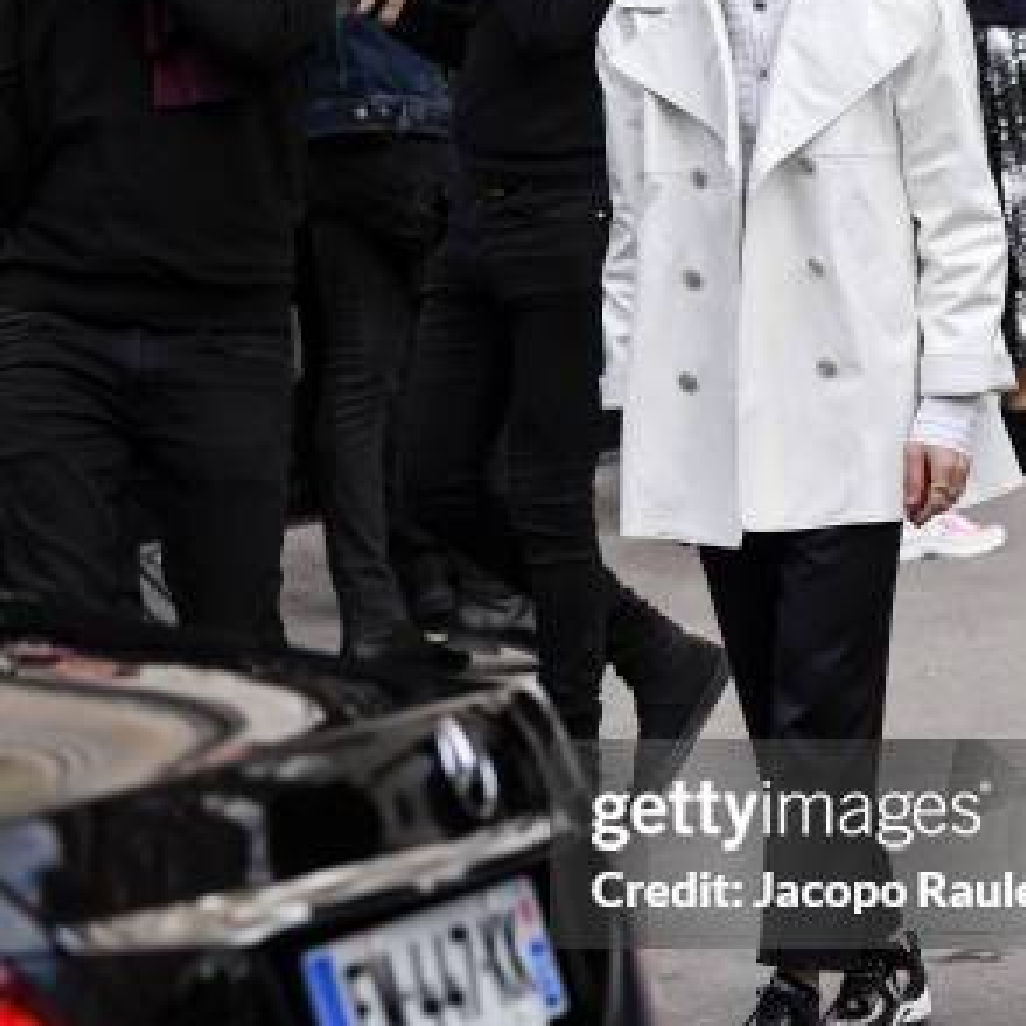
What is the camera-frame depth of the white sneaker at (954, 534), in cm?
1042.2
